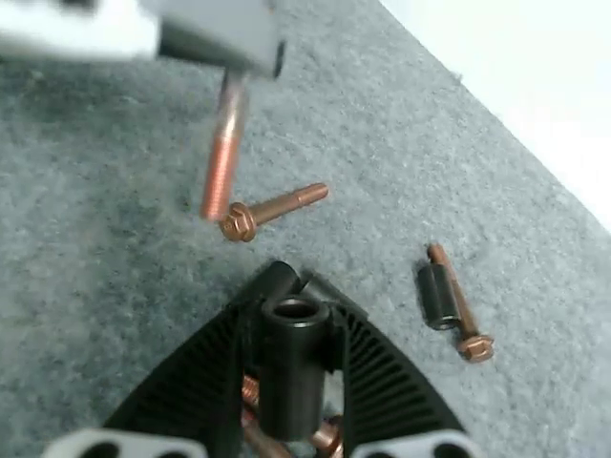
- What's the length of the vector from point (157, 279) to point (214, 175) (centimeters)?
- Around 7.0 cm, point to point.
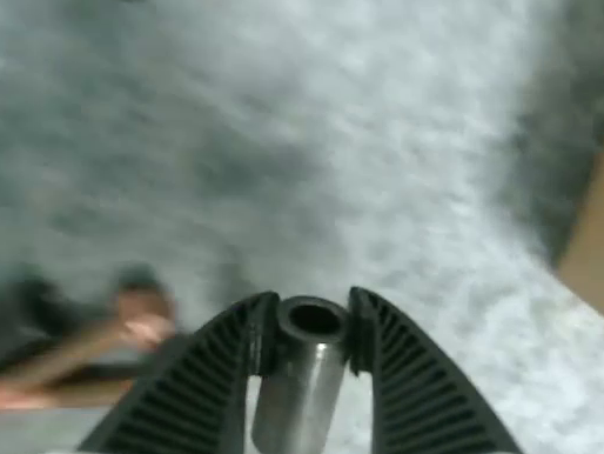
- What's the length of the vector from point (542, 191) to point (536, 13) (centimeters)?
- Around 4.7 cm, point to point.
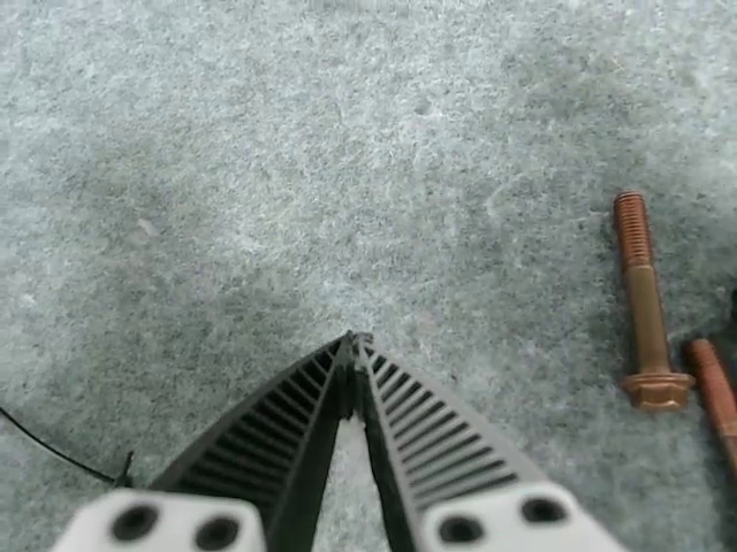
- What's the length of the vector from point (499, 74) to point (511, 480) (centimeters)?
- Around 17.1 cm, point to point.
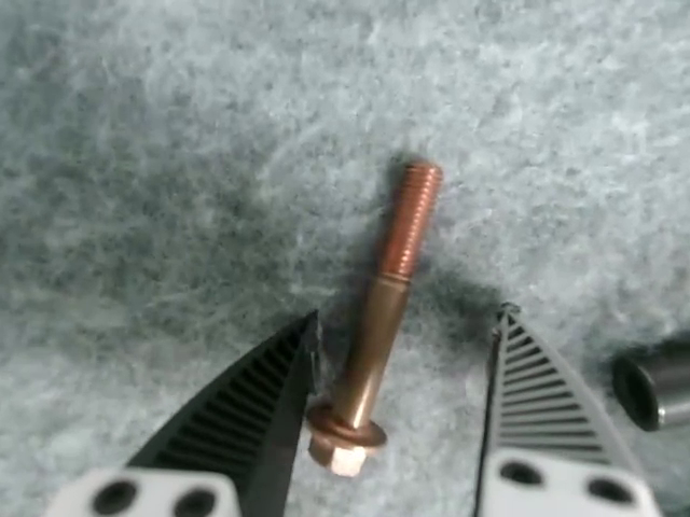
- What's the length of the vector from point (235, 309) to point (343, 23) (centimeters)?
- Around 7.2 cm, point to point.
